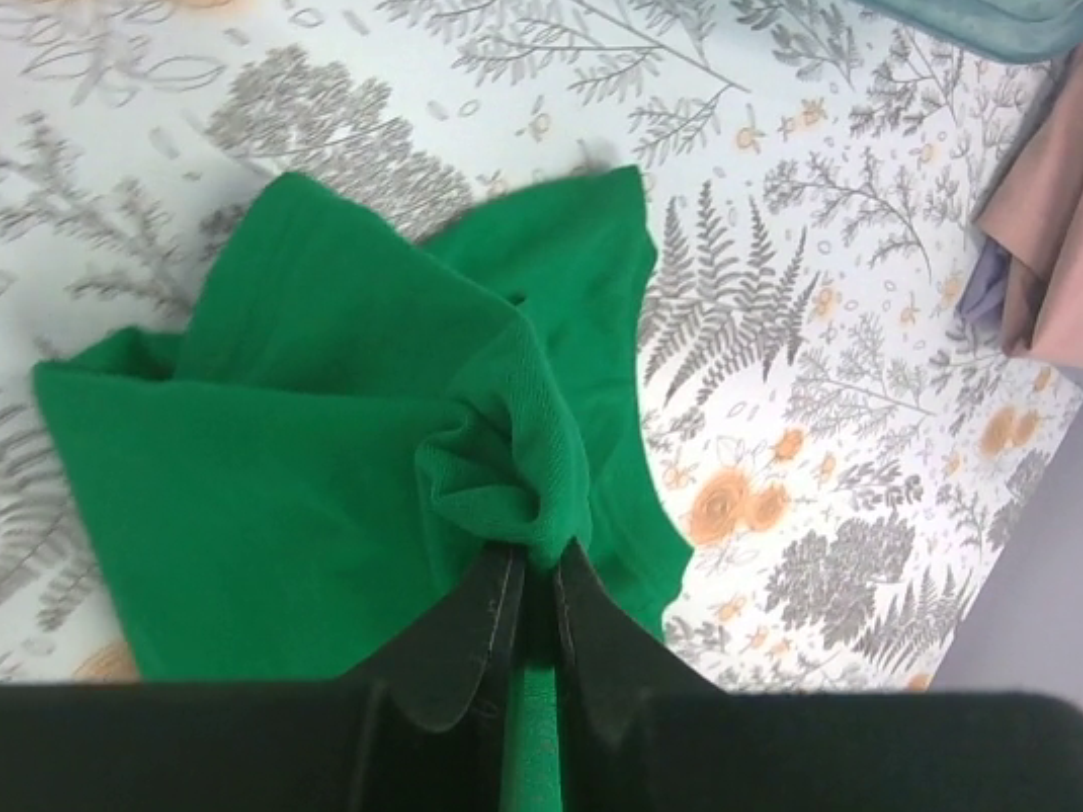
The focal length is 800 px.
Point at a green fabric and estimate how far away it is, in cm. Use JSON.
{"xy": [375, 406], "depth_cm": 18.6}
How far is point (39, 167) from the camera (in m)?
0.214
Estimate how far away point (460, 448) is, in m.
0.153
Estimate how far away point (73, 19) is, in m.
0.206
